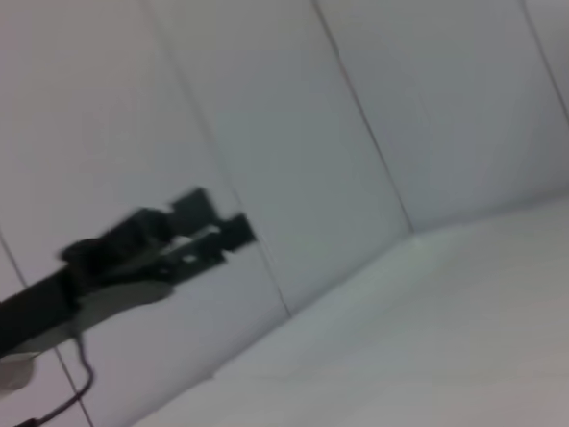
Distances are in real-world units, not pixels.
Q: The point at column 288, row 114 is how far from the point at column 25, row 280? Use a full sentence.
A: A straight line from the point at column 25, row 280 to the point at column 288, row 114 would be 591 millimetres long.
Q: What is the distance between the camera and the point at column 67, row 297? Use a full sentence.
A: As far as I can tell, the point at column 67, row 297 is 348 millimetres from the camera.
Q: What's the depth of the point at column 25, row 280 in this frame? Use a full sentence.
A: The point at column 25, row 280 lies at roughly 841 millimetres from the camera.
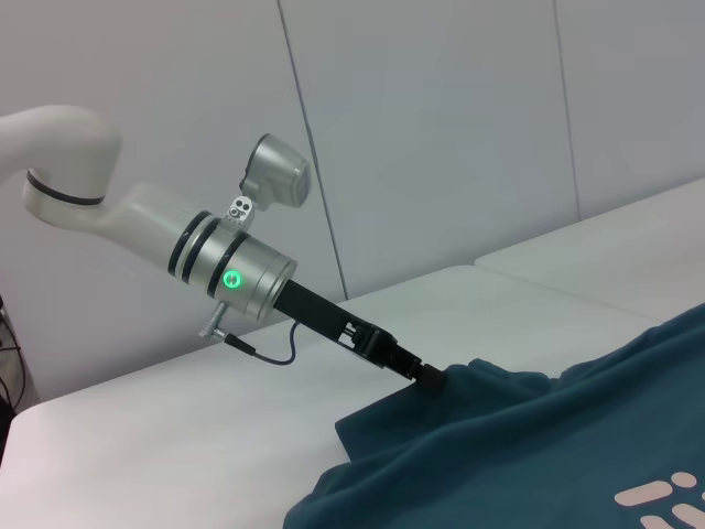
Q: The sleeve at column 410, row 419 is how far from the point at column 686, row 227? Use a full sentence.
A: A straight line from the point at column 686, row 227 to the sleeve at column 410, row 419 would be 543 millimetres long.
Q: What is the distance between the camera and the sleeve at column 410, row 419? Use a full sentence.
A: As far as I can tell, the sleeve at column 410, row 419 is 559 millimetres from the camera.
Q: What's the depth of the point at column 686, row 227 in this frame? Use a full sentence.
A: The point at column 686, row 227 lies at roughly 891 millimetres from the camera.
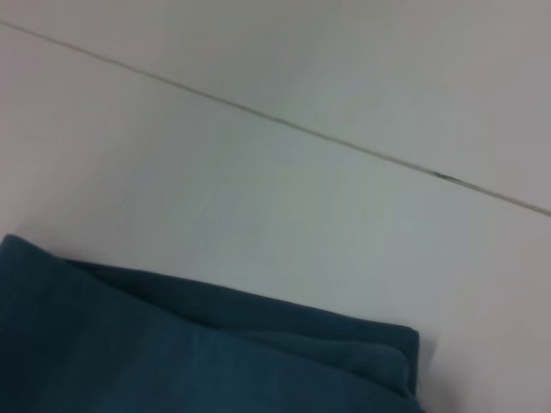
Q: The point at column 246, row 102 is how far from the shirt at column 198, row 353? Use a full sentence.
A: A straight line from the shirt at column 198, row 353 to the point at column 246, row 102 would be 180 millimetres long.
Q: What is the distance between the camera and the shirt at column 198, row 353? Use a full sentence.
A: As far as I can tell, the shirt at column 198, row 353 is 262 millimetres from the camera.
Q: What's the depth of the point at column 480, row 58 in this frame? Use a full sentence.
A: The point at column 480, row 58 lies at roughly 378 millimetres from the camera.
